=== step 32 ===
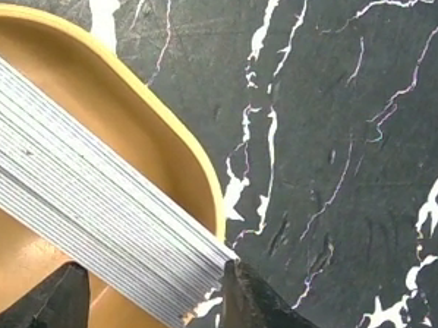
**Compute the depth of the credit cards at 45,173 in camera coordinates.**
about 0.130 m

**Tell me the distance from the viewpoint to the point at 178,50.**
about 0.199 m

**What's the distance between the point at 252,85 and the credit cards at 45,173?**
about 0.098 m

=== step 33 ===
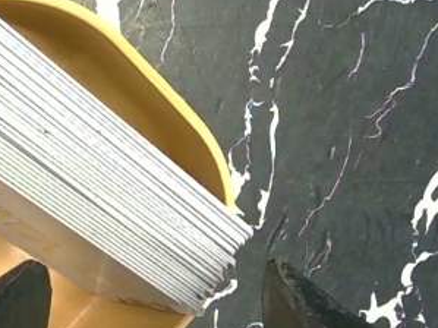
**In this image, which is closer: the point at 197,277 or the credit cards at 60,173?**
the credit cards at 60,173

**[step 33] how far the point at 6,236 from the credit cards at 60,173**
about 0.058 m

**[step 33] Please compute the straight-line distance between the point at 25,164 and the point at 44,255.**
about 0.057 m

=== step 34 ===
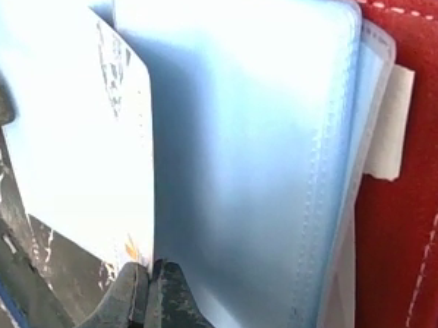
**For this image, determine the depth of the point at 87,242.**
about 0.192 m

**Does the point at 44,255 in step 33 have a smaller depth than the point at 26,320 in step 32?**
no

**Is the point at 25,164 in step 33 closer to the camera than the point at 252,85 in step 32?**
yes

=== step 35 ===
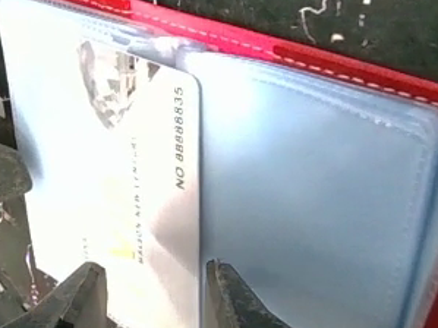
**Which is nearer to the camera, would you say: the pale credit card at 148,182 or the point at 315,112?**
the point at 315,112

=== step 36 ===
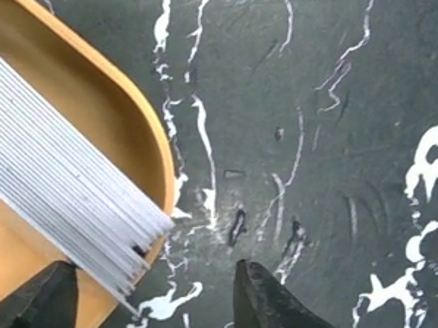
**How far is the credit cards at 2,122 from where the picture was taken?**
about 0.139 m

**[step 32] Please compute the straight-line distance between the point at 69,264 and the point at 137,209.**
about 0.019 m

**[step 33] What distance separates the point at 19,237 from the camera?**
about 0.168 m

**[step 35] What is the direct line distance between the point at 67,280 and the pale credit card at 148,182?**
about 0.039 m

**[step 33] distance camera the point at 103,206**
about 0.133 m

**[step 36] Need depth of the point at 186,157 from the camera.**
about 0.205 m

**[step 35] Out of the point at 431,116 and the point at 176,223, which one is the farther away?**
the point at 176,223

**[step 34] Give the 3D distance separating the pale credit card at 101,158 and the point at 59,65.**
about 0.027 m

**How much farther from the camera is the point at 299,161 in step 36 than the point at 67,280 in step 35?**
0.089 m

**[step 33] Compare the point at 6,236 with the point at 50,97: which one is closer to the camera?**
the point at 50,97

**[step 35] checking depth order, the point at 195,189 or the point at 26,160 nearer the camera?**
the point at 195,189

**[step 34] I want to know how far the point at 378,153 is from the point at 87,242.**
about 0.113 m

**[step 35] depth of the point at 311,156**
about 0.123 m

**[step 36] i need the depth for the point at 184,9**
about 0.194 m

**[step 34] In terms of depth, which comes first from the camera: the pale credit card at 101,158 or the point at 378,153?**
the point at 378,153

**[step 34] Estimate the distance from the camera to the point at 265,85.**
about 0.112 m

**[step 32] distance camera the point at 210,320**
about 0.225 m

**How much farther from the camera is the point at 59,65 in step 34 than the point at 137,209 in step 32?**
0.027 m

